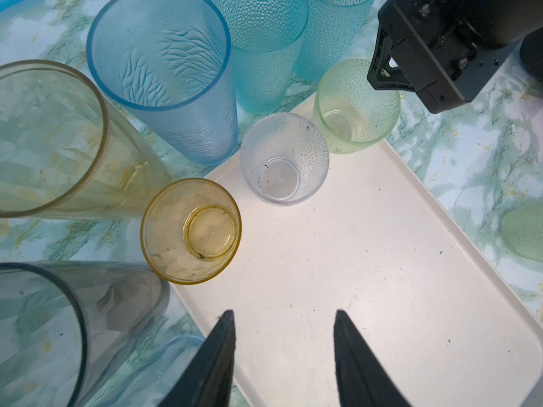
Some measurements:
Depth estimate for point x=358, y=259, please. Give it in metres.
That's 0.267 m.
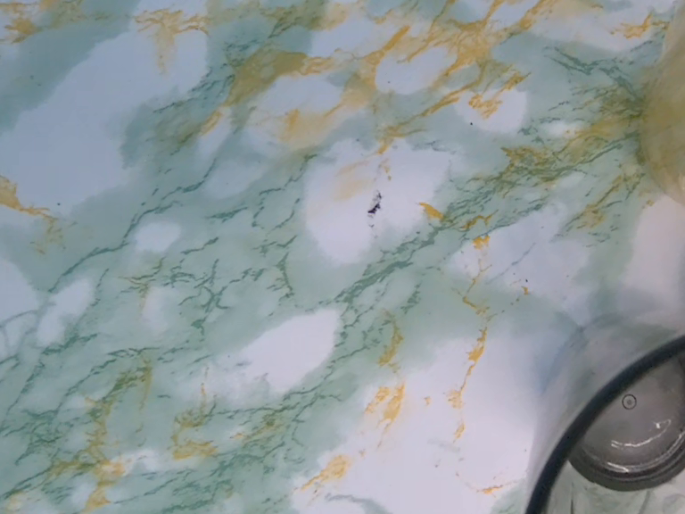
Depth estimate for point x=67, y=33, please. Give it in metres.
That's 0.274 m.
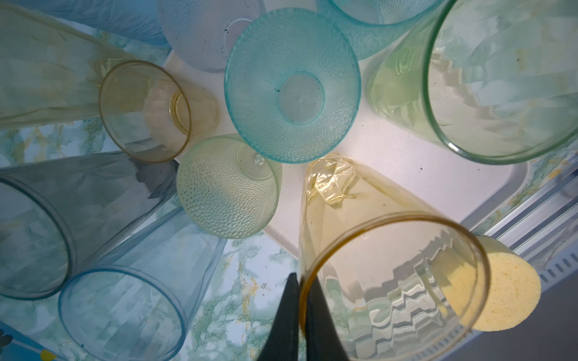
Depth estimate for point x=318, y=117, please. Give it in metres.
That's 0.121 m.
